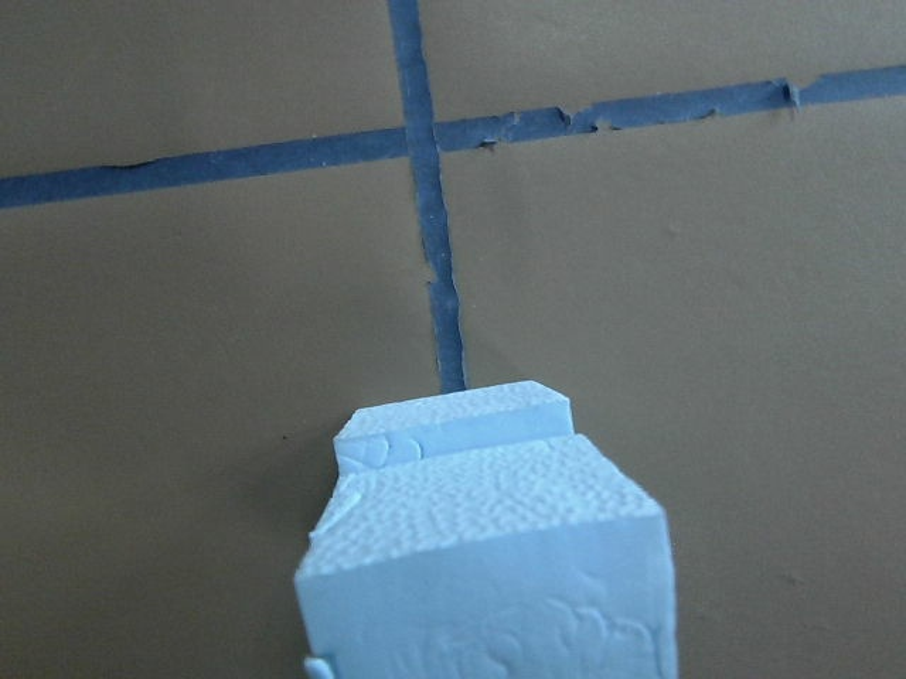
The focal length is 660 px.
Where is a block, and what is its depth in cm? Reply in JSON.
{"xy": [388, 434], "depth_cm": 16.4}
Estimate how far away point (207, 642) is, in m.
0.222
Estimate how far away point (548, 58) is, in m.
0.221
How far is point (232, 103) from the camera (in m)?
0.217
